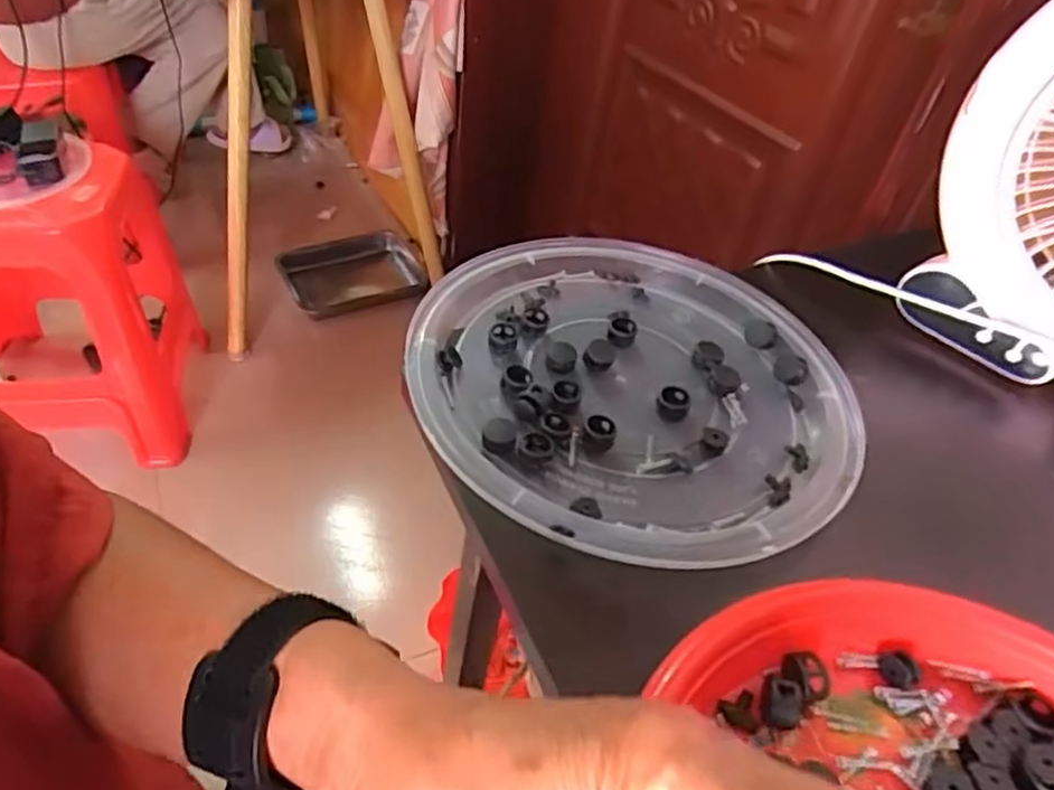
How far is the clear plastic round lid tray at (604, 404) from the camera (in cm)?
40.2
